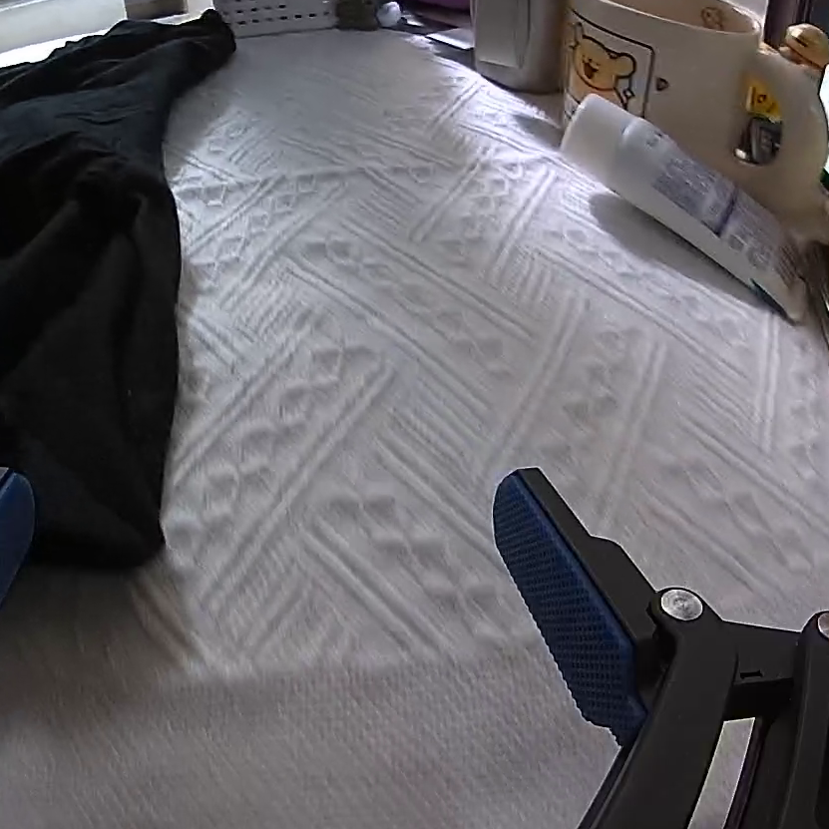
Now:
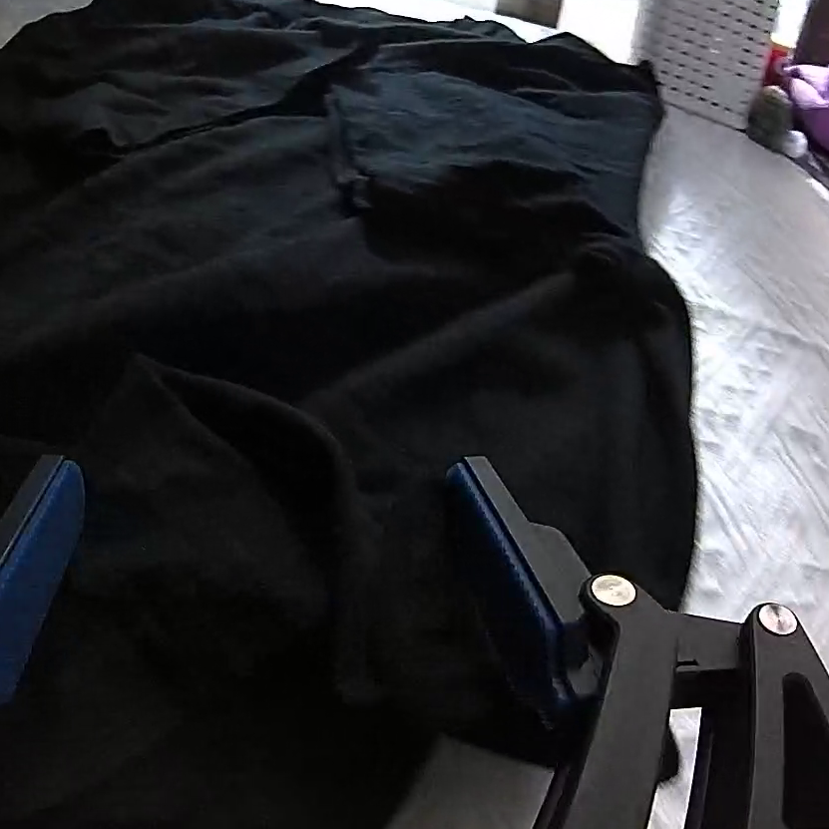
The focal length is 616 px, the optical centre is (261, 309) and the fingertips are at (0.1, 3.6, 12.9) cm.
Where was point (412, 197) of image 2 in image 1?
out of view
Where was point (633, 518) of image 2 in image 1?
[97, 364]
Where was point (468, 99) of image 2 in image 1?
[30, 113]
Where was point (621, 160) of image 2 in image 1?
[146, 100]
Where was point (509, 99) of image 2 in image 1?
[66, 96]
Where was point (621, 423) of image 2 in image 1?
[99, 306]
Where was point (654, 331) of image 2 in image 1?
[136, 218]
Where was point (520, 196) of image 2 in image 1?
[36, 169]
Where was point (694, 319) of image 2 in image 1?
[209, 199]
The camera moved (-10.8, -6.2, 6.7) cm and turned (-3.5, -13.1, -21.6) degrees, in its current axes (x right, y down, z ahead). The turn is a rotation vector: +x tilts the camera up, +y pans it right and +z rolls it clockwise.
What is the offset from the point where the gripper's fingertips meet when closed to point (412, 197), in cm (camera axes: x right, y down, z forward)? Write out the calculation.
In image 1: out of view, so can't triangulate
Depth by eye ≈ 20.9 cm
Right of the camera ≈ 5.3 cm
Down from the camera ≈ -4.0 cm
From the fingertips = (right, down, depth) − fingertips = (5.3, -4.0, 20.9) − (0.1, 3.6, 12.9) = (5.2, -7.6, 8.0) cm
Would closing now pinch that exact spot? no
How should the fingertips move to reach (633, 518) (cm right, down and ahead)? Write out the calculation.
In image 1: (97, 364)
Lens distortion: too large to triangulate
Depth by eye ≈ 13.5 cm
Right of the camera ≈ 9.9 cm
Down from the camera ≈ 5.5 cm
From the fingertips = (right, down, depth) − fingertips = (9.9, 5.5, 13.5) − (0.1, 3.6, 12.9) = (9.8, 1.9, 0.6) cm
Would closing now pinch that exact spot? no
